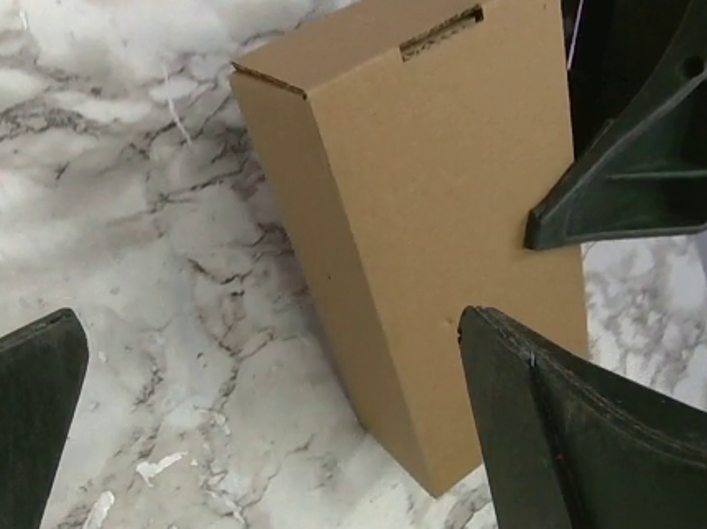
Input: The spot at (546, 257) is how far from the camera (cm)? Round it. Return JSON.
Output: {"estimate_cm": 24}
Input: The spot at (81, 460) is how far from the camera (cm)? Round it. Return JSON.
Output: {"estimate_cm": 21}
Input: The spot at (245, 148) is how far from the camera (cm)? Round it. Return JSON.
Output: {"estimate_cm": 28}
